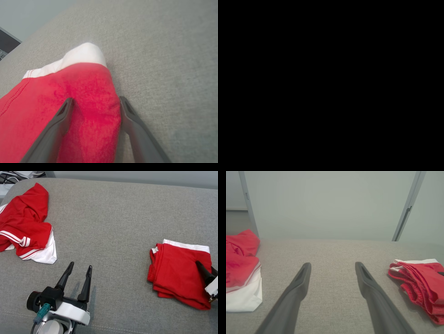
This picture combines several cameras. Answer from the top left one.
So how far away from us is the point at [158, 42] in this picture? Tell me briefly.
Somewhere near 0.108 meters.

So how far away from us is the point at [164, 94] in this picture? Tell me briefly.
Somewhere near 0.087 meters.

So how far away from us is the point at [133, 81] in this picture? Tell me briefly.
Somewhere near 0.102 meters.

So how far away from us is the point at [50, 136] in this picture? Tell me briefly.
Somewhere near 0.061 meters.

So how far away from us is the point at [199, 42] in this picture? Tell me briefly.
Somewhere near 0.094 meters.

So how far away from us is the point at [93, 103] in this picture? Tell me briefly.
Somewhere near 0.089 meters.

